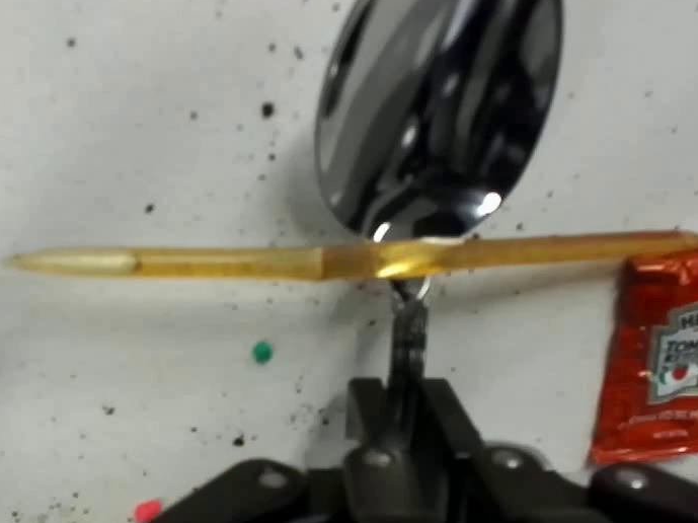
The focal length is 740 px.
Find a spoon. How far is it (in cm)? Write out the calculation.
Location: (439, 105)
Opposite edges: (316, 117), (547, 117)
Apparent size = 547 - 316 = 231 px
True size: about 4.1 cm
Depth = focal length * true size / apparent size = 740 * 4.1 / 231 = 13.1 cm
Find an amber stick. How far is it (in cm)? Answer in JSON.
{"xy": [226, 264], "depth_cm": 15.0}
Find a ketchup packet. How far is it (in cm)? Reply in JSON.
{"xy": [671, 399], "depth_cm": 20.2}
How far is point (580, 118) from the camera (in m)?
0.162
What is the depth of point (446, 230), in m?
0.142
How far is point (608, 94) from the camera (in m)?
0.161
